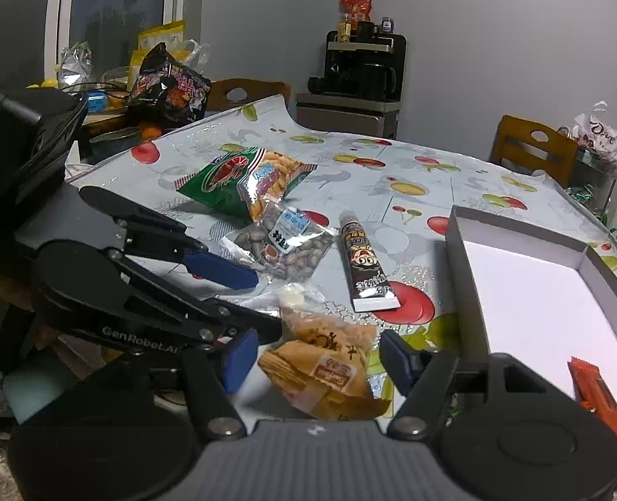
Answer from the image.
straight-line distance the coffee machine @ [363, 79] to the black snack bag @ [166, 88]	1.001 m
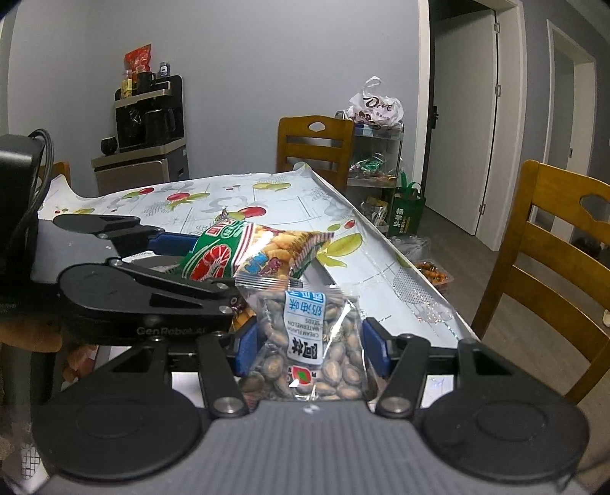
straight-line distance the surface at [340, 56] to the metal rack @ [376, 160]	0.626 m
